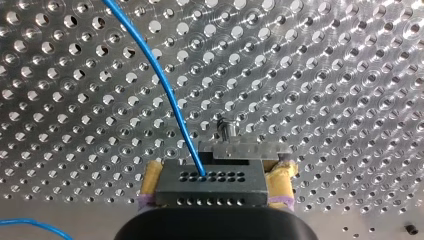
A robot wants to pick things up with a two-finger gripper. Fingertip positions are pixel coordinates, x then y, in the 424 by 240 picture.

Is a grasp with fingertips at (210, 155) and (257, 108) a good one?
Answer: Yes

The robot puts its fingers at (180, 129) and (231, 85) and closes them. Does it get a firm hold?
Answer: No

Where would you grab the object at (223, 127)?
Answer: [[213, 125], [249, 133]]

